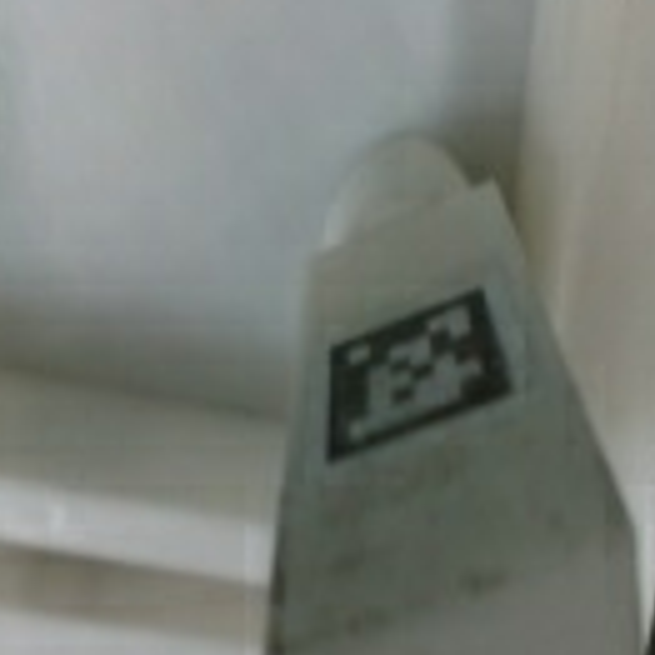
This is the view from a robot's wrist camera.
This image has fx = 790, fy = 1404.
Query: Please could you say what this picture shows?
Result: It shows a blurry close-up of a grey, tapering part with a black-and-white marker, set against plain pale surfaces.
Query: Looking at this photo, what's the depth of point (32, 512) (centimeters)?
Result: 13.8
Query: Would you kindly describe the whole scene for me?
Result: The view is blurry and mostly pale grey and off-white. A tapering grey piece bearing a black-and-white square marker rises from the bottom, with a rounded pale tip behind its top edge. Around it are plain light surfaces, with horizontal ledge-like bands at the lower left and a cream vertical surface on the right.
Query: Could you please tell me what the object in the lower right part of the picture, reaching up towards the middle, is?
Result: It is a pale grey, tapering piece with a black-and-white square marker on it, probably a gripper finger.
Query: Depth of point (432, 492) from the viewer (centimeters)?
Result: 7.5
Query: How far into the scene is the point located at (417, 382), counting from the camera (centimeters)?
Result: 9.1
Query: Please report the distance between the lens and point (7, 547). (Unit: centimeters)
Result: 14.0
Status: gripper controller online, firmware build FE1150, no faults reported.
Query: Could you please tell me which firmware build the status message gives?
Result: The firmware build is FE1150.
